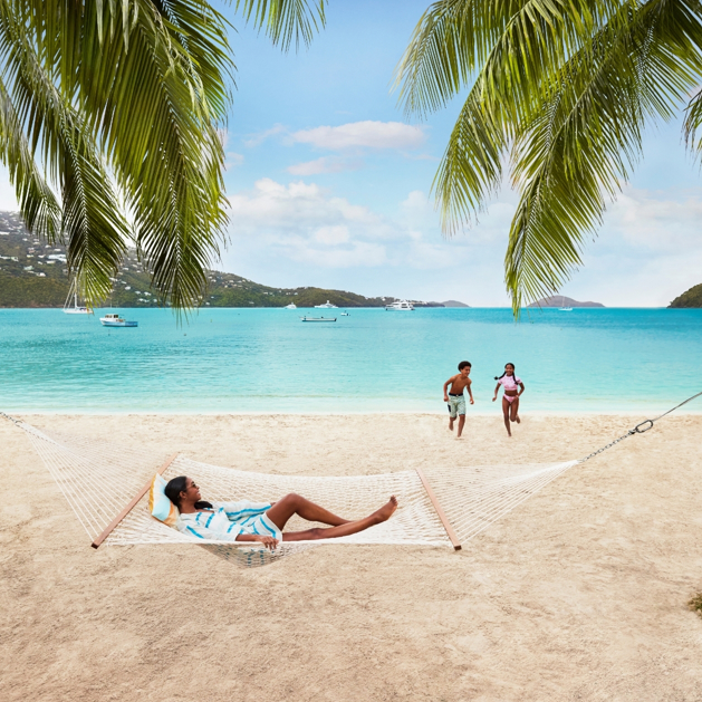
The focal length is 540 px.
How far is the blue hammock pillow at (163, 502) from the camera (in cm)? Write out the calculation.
Opposite edges: (154, 476), (173, 526)
Actual span ≈ 23.4 cm
Span in pixels = sqrt((173 - 154)^2 + (526 - 476)^2) = 53 px
Depth = focal length * actual span / span in pixels = 540 * 23.4 / 53 = 238.4 cm
